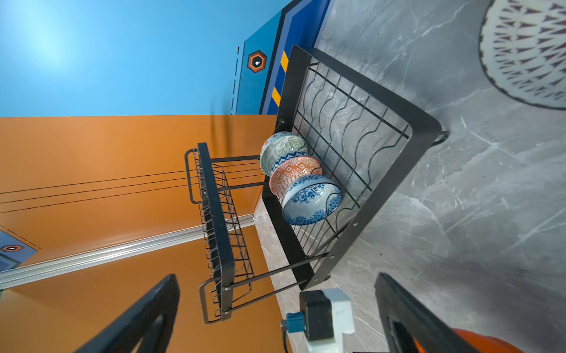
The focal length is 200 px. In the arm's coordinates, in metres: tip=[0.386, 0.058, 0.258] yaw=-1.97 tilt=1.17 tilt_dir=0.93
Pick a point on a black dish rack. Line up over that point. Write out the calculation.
Black dish rack: at (335, 104)
Where the gripper would land: (505, 199)
Error right in the image ≈ -0.226 m
Error up in the image ≈ 0.095 m
Image right, in the arm's axes = (cos(yaw), sin(yaw)) = (cos(-1.97), sin(-1.97)) = (-0.389, -0.921)
Image up, in the arm's axes = (-sin(yaw), cos(yaw)) = (0.921, -0.389)
Move = error right × image right + error up × image up = -0.226 × (-0.389, -0.921) + 0.095 × (0.921, -0.389) = (0.175, 0.171) m
Target = tip + move = (0.386, 0.058) + (0.175, 0.171) = (0.561, 0.229) m
Length of the move = √(0.175² + 0.171²) = 0.245 m
Lined up already (within 0.02 m)? 0.245 ≥ 0.02, so no
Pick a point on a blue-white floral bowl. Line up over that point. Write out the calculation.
Blue-white floral bowl: at (313, 195)
Where the gripper would land: (505, 199)
Error right in the image ≈ -0.237 m
Error up in the image ≈ -0.068 m (as if seen from straight overhead; perspective puts the point's pixel above the landing spot)
Image right, in the arm's axes = (cos(yaw), sin(yaw)) = (cos(-1.97), sin(-1.97)) = (-0.389, -0.921)
Image up, in the arm's axes = (-sin(yaw), cos(yaw)) = (0.921, -0.389)
Move = error right × image right + error up × image up = -0.237 × (-0.389, -0.921) + (-0.068) × (0.921, -0.389) = (0.030, 0.245) m
Target = tip + move = (0.386, 0.058) + (0.030, 0.245) = (0.416, 0.303) m
Length of the move = √(0.030² + 0.245²) = 0.247 m
Lined up already (within 0.02 m)? 0.247 ≥ 0.02, so no
